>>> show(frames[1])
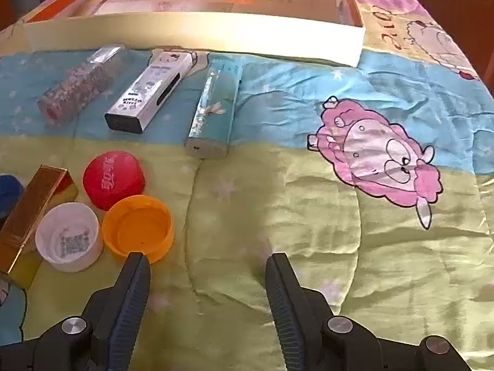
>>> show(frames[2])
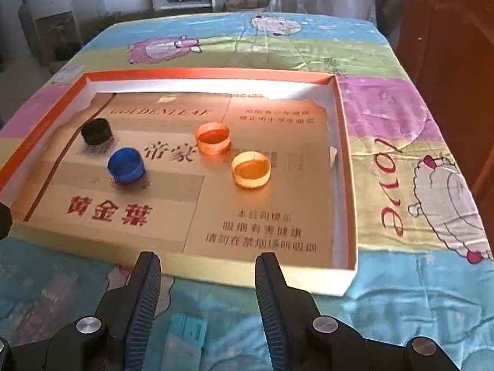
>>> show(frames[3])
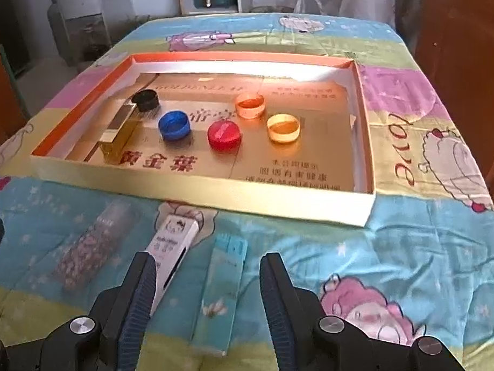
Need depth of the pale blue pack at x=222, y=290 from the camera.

I'd estimate 19.3cm.

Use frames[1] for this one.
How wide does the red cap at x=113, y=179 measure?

Best guess: 3.0cm.

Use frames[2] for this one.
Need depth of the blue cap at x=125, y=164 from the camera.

Roughly 27.3cm from the viewpoint.

